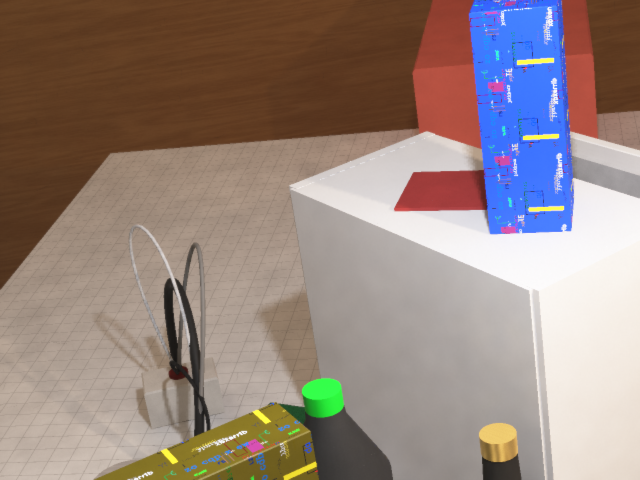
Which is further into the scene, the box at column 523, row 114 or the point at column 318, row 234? I'd go with the point at column 318, row 234.
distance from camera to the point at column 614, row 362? The camera is 1.08 m from the point at column 614, row 362.
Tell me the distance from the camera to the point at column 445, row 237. 1.12 m.
